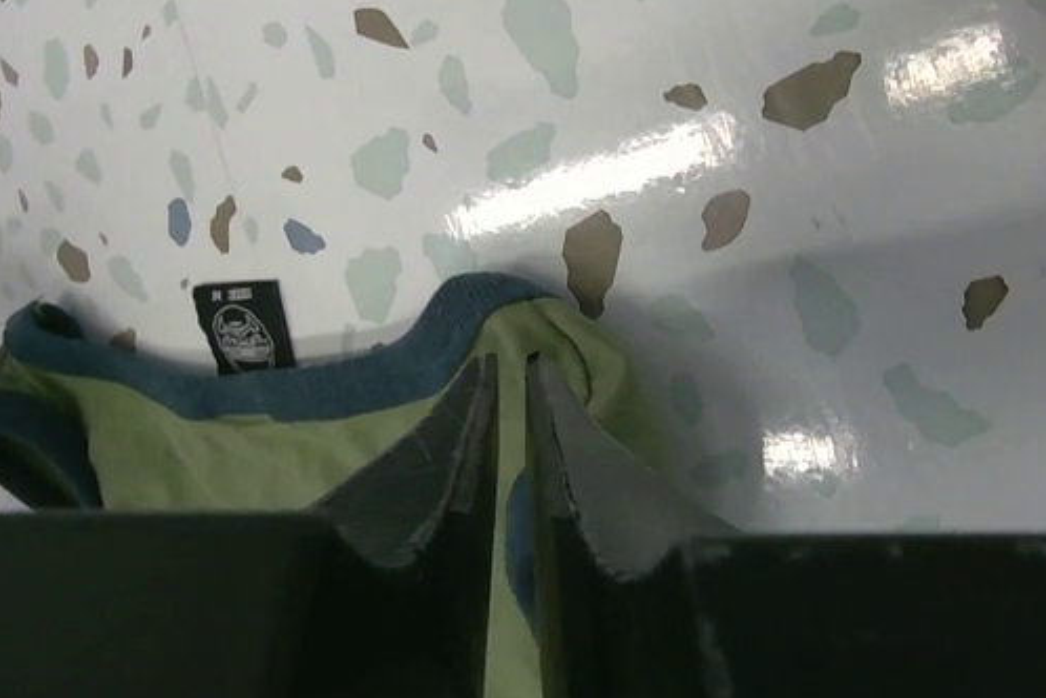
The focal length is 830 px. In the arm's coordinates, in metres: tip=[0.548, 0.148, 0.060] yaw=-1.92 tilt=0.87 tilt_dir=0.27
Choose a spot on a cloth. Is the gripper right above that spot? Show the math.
Cloth: at (72, 421)
Going straight down, the gripper lands at: (599, 335)
Offset right in the picture ≈ -0.214 m
Offset up in the picture ≈ -0.064 m
Picture right, in the arm's axes = (cos(yaw), sin(yaw)) = (cos(-1.92), sin(-1.92)) = (-0.342, -0.940)
Picture up, in the arm's axes = (-sin(yaw), cos(yaw)) = (0.940, -0.342)
Move = offset right * picture right + offset up * picture up = -0.214 * (-0.342, -0.940) + (-0.064) * (0.940, -0.342) = (0.013, 0.223) m
Target = tip + move = (0.548, 0.148) + (0.013, 0.223) = (0.561, 0.371) m
Distance to move = sqrt(0.013^2 + 0.223^2) = 0.223 m
Lined up (within 0.02 m)? 0.223 >= 0.02, so no
